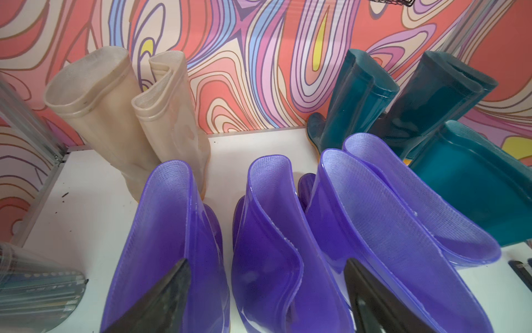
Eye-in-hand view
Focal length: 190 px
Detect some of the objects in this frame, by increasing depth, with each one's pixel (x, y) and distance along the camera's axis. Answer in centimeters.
purple rubber boot: [463, 242]; 17.0 cm
beige rubber boot: [94, 94]; 23.5 cm
beige rubber boot: [165, 111]; 24.4 cm
teal rubber boot: [363, 89]; 36.1 cm

